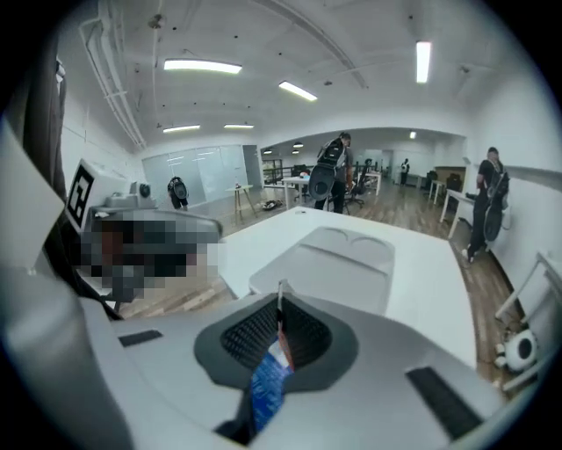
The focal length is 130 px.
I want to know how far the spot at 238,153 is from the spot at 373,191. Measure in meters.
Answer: About 5.766 metres
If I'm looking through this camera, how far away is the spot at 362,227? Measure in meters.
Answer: About 0.512 metres
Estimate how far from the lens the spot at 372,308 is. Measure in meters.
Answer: About 0.135 metres
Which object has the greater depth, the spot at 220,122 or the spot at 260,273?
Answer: The spot at 220,122
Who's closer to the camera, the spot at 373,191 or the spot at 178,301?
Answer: The spot at 178,301
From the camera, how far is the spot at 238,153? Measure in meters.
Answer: About 5.312 metres
